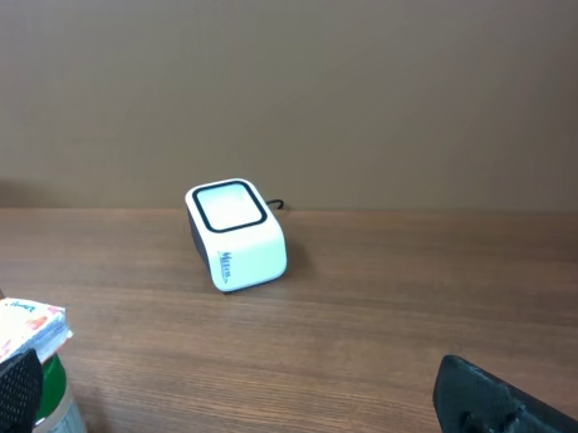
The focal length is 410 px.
[request] How far is the white barcode scanner beyond where the jaws currently end, along the gripper axis, in metres?
[reply] about 0.325 m
